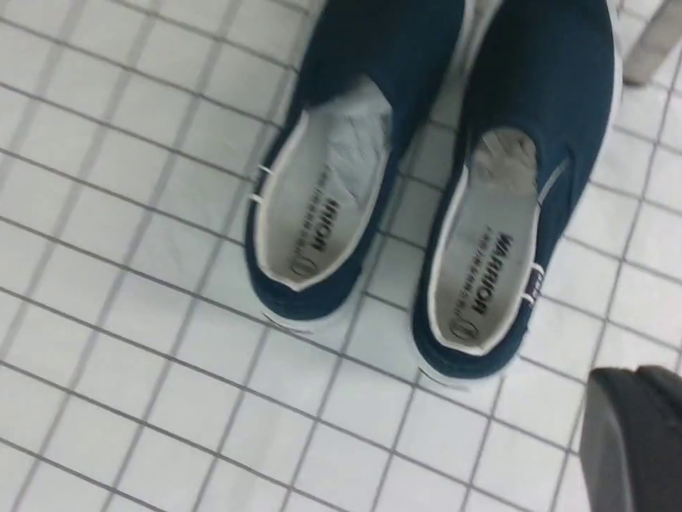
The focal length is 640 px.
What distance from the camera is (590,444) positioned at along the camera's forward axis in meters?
0.119

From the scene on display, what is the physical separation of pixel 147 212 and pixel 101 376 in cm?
10.6

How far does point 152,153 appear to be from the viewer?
0.429 meters

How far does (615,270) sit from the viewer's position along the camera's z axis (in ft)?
1.292

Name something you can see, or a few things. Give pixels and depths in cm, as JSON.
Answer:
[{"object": "navy-blue canvas slip-on shoes", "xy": [539, 70], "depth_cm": 34.9}]

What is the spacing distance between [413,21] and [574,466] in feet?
0.885

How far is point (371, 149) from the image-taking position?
35.5 centimetres

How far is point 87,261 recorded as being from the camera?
415 millimetres

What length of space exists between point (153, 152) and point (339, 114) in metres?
0.145

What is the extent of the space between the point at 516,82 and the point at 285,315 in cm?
17.8

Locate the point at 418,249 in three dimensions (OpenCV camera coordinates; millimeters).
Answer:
(49, -4, 403)

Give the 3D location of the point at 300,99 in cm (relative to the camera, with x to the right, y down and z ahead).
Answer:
(-2.2, -8.8, 36.3)

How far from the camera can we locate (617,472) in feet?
0.327

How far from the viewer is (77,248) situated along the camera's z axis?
417 millimetres

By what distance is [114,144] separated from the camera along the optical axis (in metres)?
0.432
